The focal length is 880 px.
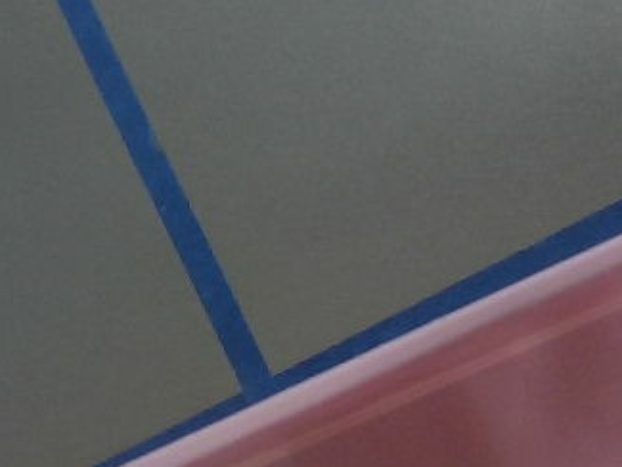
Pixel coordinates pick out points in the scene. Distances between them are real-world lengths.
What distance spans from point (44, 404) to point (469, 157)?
15.2cm

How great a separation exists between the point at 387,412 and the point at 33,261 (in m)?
0.12

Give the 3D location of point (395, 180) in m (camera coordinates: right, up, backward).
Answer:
(0.025, 0.015, -0.259)

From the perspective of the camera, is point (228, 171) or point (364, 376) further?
point (228, 171)

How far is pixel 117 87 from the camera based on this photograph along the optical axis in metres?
0.28

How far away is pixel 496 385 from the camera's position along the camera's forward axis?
0.792ft

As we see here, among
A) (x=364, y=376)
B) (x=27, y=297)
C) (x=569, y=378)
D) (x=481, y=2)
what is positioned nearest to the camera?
(x=364, y=376)

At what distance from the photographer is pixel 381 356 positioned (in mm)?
148

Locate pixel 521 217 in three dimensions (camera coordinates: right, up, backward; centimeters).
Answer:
(6.0, 0.5, -24.8)

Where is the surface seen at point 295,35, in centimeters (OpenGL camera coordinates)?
(-0.4, 5.9, -27.2)

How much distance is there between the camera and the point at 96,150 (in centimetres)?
28.4

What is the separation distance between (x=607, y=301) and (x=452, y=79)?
0.08 meters

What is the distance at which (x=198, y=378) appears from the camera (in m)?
0.27

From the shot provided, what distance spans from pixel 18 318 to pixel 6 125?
2.47 inches

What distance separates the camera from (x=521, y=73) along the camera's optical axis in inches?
9.96

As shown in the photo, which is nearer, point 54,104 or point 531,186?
point 531,186

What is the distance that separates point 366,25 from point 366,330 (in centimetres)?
9.0

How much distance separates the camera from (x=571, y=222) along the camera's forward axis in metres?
0.24

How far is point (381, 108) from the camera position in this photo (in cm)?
26.2

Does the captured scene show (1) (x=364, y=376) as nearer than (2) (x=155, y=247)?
Yes

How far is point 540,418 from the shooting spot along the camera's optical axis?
0.24m

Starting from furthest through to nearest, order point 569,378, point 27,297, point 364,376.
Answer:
point 27,297
point 569,378
point 364,376
